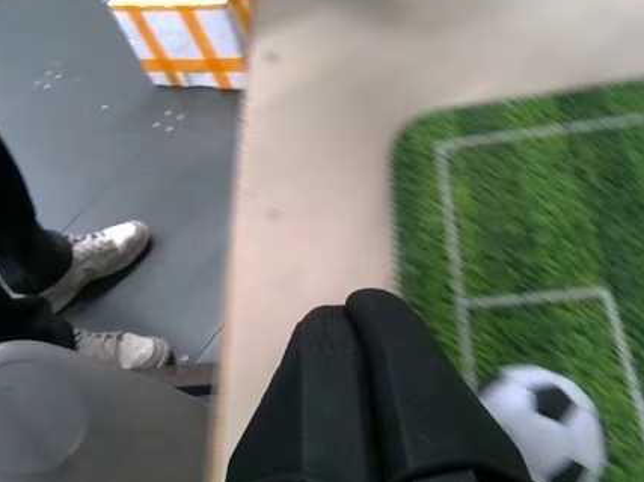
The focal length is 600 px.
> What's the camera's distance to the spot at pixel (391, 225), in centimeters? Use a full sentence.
In this image, the depth of the spot at pixel (391, 225) is roughly 14.7cm.
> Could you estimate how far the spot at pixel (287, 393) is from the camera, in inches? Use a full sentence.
Seen from the camera, the spot at pixel (287, 393) lies at a depth of 2.7in.
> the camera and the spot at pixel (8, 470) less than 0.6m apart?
Yes
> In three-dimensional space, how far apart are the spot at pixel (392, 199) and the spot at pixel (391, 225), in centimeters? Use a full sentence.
The distance separating the spot at pixel (392, 199) and the spot at pixel (391, 225) is roughly 0.8cm.
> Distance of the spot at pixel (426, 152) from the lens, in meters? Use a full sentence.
In this image, the depth of the spot at pixel (426, 152) is roughly 0.156m.
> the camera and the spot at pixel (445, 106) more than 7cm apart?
Yes
